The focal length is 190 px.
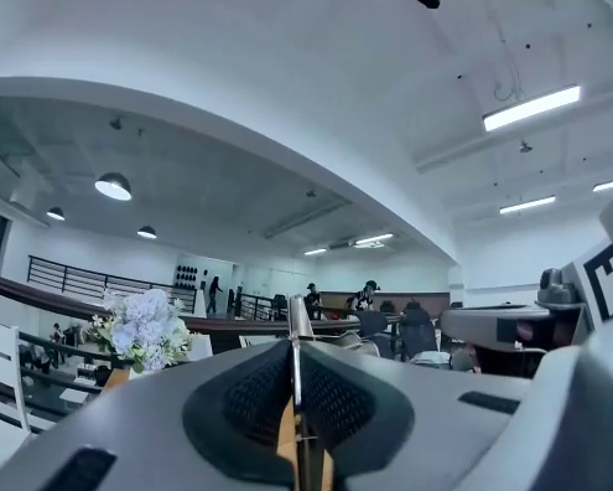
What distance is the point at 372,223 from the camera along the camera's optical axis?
17.579 ft

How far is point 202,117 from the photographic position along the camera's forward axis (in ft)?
3.068

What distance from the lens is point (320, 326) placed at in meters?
1.204

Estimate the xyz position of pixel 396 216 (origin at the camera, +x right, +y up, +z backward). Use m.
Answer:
(1.088, 0.351, -2.150)

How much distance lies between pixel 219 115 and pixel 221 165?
2.665m

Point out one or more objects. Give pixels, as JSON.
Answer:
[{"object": "clip", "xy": [297, 320]}]

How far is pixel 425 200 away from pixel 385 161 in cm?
133.7

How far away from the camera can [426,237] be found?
8.937 ft

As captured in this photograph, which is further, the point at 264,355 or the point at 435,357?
the point at 435,357

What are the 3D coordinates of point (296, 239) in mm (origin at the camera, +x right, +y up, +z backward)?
(-334, 190, -6318)

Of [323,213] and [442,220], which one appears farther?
[323,213]

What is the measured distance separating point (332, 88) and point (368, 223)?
4037 millimetres

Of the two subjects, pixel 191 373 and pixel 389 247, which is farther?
pixel 389 247

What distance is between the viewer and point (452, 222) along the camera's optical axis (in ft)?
13.874

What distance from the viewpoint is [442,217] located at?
3601 mm

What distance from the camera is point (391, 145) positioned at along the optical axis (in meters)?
2.475

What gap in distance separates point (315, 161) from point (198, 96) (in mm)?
928

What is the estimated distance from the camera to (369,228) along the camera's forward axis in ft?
18.474
